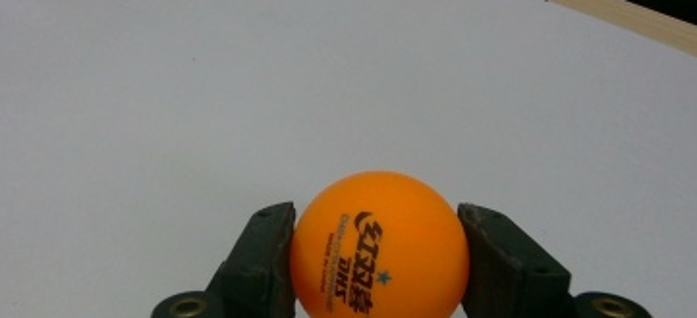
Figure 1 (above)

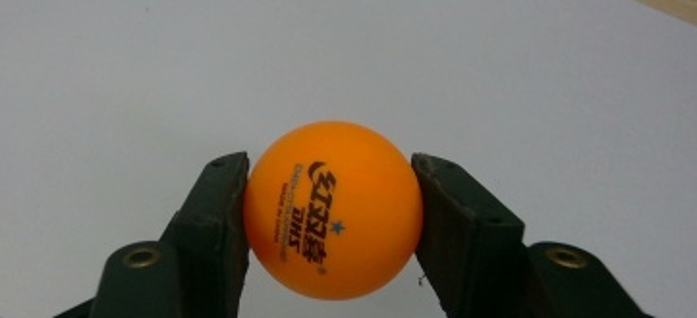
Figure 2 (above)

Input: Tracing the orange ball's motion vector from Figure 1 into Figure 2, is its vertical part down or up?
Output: up
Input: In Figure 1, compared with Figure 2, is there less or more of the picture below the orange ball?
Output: less
